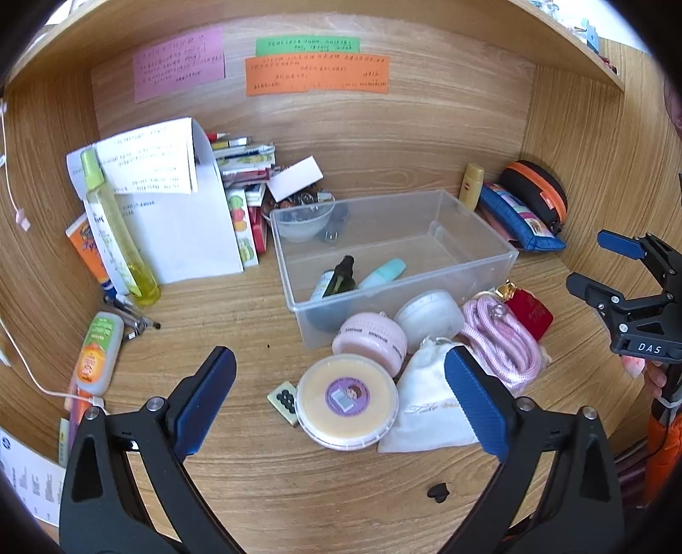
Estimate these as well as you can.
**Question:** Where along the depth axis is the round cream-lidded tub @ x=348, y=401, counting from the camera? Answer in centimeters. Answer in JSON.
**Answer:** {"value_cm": 15.4}

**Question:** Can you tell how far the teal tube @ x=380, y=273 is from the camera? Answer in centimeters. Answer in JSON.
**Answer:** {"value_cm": 30.7}

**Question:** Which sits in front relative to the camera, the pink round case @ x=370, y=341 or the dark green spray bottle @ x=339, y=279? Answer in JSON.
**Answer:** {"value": "pink round case"}

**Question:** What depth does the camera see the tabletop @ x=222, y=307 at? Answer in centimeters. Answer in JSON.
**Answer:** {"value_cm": 28.7}

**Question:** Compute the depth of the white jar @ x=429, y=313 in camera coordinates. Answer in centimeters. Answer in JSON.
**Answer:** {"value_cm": 21.6}

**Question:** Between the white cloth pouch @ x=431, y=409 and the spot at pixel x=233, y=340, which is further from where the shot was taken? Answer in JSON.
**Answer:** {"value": "spot at pixel x=233, y=340"}

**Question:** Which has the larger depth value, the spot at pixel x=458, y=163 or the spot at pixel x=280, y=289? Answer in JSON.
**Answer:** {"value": "spot at pixel x=458, y=163"}

